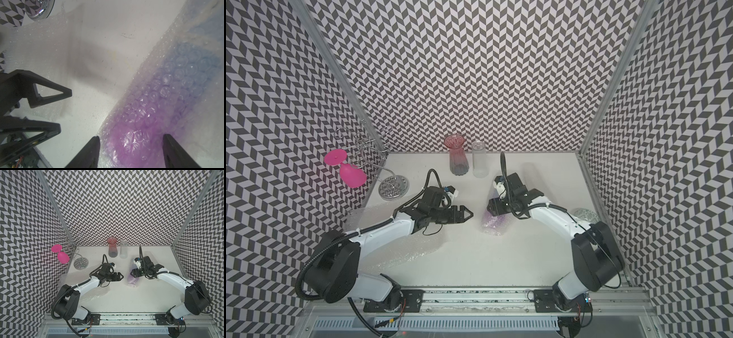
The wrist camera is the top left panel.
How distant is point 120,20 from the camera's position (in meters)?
0.234

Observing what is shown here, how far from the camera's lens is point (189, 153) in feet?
0.472

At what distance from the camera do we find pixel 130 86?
0.663 ft

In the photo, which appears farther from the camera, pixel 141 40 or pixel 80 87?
pixel 80 87

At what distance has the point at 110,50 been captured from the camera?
0.777ft

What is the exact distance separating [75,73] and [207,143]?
1.069 feet

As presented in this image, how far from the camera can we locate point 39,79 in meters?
0.185

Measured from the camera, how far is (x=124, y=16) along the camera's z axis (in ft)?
0.755

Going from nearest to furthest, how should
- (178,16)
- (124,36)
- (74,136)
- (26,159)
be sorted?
(178,16), (124,36), (74,136), (26,159)

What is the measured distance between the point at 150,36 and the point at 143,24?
0.103 feet

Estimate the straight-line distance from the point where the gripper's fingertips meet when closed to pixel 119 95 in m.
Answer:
0.122

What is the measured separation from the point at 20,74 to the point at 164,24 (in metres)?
0.278

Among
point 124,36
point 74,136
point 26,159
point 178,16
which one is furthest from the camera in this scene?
point 26,159

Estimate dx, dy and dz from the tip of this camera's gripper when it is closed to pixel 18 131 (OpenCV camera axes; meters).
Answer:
(-0.114, -0.003, 0.023)

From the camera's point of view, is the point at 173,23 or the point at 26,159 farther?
the point at 26,159

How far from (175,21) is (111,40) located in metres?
0.142

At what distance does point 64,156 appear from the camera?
0.272 m

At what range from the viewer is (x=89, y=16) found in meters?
0.282

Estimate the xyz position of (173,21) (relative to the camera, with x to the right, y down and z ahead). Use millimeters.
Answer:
(121, -115, 176)

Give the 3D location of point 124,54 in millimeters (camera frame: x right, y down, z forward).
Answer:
(31, -63, 217)

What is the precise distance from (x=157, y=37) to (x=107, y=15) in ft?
0.483

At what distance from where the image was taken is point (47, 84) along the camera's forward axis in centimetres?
19.0

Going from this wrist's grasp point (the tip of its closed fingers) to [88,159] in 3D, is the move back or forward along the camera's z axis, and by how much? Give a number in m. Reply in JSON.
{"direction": "back", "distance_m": 0.022}

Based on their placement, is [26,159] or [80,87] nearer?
[80,87]

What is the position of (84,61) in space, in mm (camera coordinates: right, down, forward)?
(-73, -56, 271)

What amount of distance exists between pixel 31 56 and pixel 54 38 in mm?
125

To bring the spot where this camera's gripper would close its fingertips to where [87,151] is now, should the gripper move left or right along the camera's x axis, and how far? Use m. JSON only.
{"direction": "left", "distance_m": 0.029}
